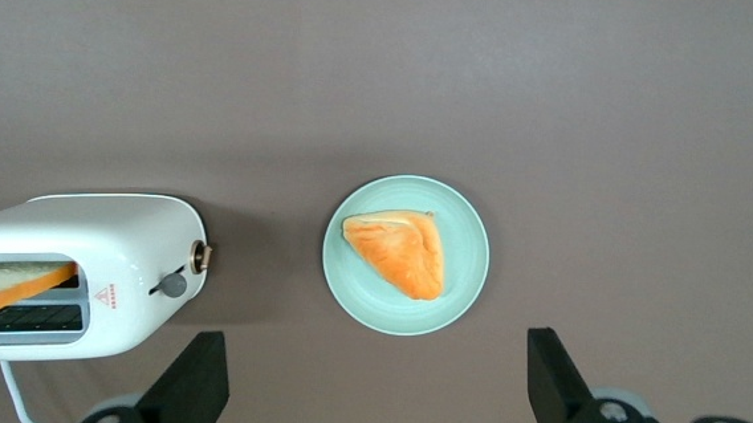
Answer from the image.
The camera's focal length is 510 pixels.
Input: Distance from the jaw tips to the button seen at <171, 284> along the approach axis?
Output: The button seen at <171, 284> is 32.7 centimeters ahead.
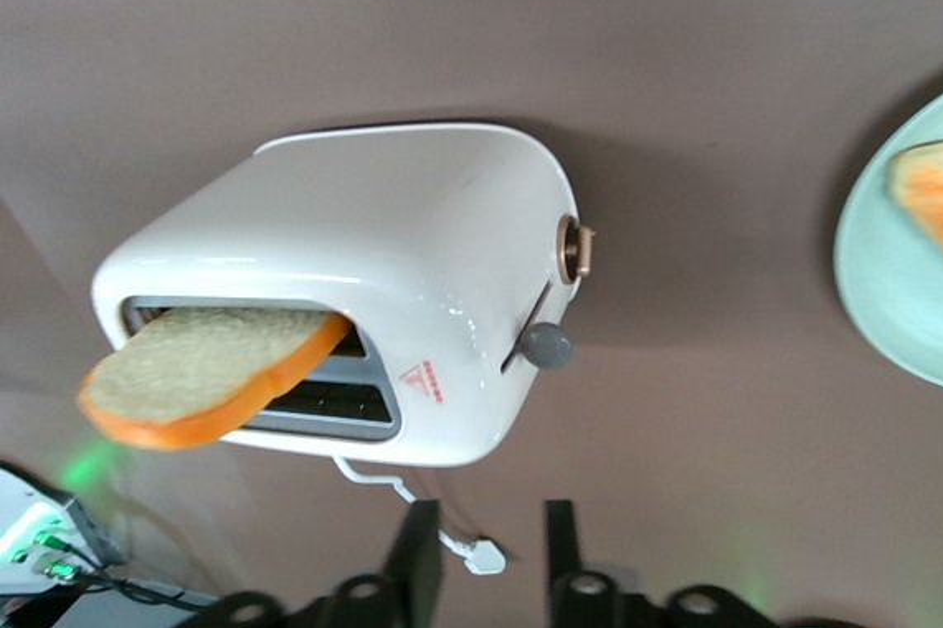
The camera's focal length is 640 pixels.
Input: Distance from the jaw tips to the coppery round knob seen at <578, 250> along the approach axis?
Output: The coppery round knob seen at <578, 250> is 20.6 centimeters ahead.
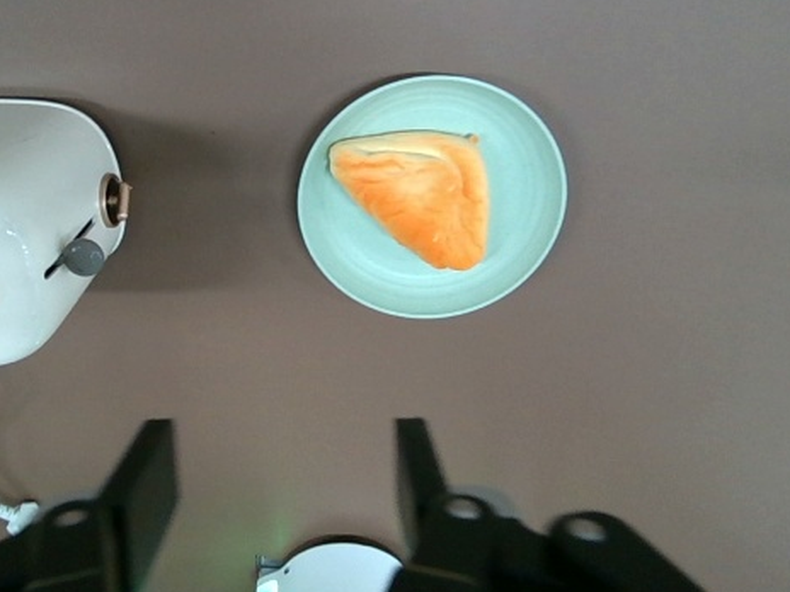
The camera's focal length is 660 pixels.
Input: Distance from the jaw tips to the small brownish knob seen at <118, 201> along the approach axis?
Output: The small brownish knob seen at <118, 201> is 33.0 centimeters ahead.
